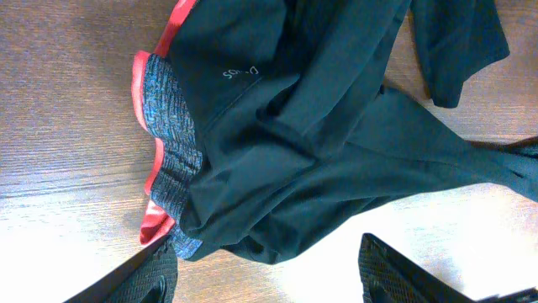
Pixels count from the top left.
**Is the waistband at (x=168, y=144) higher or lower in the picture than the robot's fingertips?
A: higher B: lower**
A

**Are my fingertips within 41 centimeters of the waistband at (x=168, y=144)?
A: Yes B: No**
A

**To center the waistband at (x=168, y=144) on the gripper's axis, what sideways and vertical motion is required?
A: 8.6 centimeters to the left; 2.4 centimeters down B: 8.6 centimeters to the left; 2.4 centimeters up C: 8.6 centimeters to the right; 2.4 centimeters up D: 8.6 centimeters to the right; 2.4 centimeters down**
A

